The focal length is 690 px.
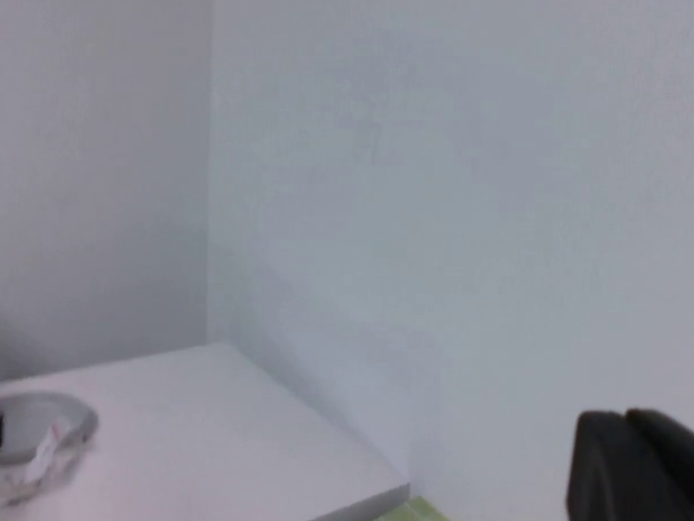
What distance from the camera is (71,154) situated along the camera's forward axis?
3.358 ft

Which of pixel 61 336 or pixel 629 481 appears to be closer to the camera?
pixel 629 481

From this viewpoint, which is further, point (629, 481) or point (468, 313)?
point (468, 313)

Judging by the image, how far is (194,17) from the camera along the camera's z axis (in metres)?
1.057

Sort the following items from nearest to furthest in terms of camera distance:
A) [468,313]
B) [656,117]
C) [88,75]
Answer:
[656,117] → [468,313] → [88,75]

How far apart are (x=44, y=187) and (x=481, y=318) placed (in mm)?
684

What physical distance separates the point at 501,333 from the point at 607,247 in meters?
0.150

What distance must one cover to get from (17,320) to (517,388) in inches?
30.72

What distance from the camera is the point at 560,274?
0.605 metres

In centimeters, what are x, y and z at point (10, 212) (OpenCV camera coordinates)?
(-48.5, -6.9, 100.2)

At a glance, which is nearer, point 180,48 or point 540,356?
point 540,356

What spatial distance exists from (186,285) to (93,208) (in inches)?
8.52

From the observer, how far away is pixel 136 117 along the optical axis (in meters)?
1.058

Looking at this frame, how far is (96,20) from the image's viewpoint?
0.984 metres

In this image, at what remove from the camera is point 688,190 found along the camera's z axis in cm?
50.1

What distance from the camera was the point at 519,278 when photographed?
2.111ft

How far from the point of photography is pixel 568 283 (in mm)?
599

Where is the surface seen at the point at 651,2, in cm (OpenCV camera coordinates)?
(21.8, -18.5, 50.3)

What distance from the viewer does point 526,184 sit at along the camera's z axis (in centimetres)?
62.0

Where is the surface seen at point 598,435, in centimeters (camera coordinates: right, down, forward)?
(3.7, 2.6, 10.3)

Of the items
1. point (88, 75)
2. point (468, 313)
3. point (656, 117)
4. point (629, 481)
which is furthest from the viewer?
point (88, 75)

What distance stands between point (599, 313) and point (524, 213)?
4.36 inches

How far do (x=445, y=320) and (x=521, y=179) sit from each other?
0.186m
